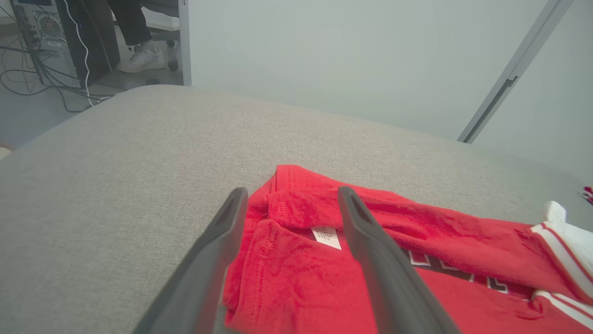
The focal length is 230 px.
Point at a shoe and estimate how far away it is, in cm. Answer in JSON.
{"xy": [145, 61], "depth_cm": 160.2}
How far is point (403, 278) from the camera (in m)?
0.062
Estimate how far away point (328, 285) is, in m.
0.174
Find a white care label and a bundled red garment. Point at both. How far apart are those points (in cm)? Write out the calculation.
White care label: pixel (326, 235), depth ~ 20.3 cm
Bundled red garment: pixel (505, 270), depth ~ 19.1 cm
Difference in the image plane ~ 16.0 cm
Depth difference = 20.3 - 19.1 = 1.2 cm
Total distance = sqrt(difference in the image plane**2 + depth difference**2) = sqrt(16.0**2 + 1.2**2) = 16.0 cm
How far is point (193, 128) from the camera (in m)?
0.319
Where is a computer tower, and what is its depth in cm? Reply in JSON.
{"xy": [46, 24], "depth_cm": 77.5}
